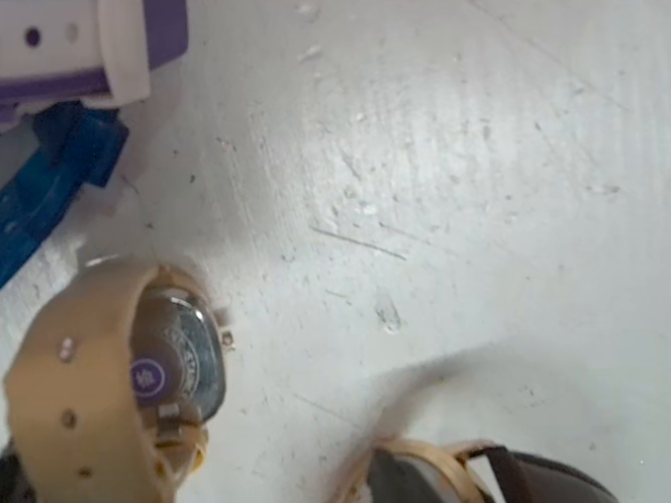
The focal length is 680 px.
If I'm looking through this camera, how far away is the spot at (274, 261) (centimetres)? No need to be exact. Return JSON.
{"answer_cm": 14}
which is nearer, the spot at (246, 205) or the spot at (332, 378)
Return JSON.
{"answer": "spot at (246, 205)"}
What's the length of the vector from the spot at (115, 243) to the spot at (274, 261) (centimetres)? No need to be exact. Return JSON.
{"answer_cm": 3}
What's the distance to the spot at (127, 230) from the camera position (centimetres)? No need to be exact. Return JSON.
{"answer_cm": 13}
Straight-line distance, the spot at (332, 378) to the spot at (120, 163) (centimetres)? No need to be exact. Return JSON.
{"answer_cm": 7}
